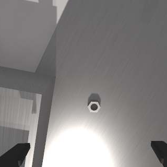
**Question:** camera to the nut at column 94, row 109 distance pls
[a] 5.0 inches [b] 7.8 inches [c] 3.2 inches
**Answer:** [b] 7.8 inches

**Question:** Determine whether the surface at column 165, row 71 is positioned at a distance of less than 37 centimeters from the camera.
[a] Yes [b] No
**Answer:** [a] Yes

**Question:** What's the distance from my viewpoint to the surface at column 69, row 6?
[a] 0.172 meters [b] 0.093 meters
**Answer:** [a] 0.172 meters

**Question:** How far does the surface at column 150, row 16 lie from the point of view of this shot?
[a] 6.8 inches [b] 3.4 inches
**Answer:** [a] 6.8 inches

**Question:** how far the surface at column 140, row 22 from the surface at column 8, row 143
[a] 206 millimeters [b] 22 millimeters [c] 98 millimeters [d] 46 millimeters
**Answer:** [a] 206 millimeters

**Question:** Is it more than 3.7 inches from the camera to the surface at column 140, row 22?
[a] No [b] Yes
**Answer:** [b] Yes

